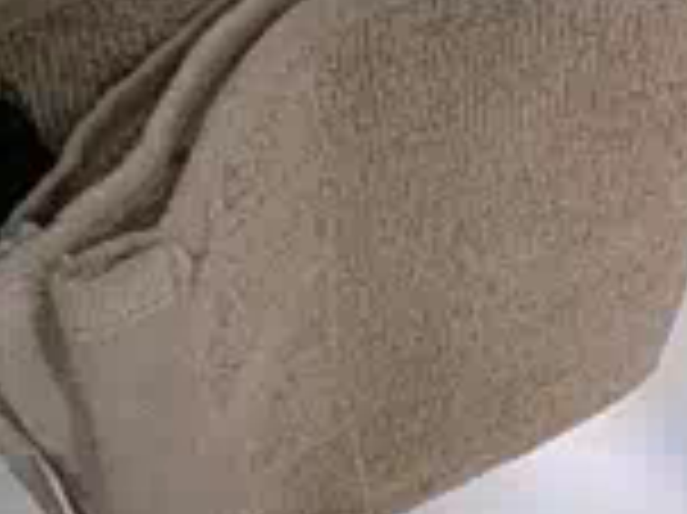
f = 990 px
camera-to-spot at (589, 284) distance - 24.8 cm.
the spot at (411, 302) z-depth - 22.8 cm.
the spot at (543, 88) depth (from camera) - 20.1 cm.
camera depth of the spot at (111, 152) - 16.6 cm.
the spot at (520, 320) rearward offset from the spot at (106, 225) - 9.7 cm.
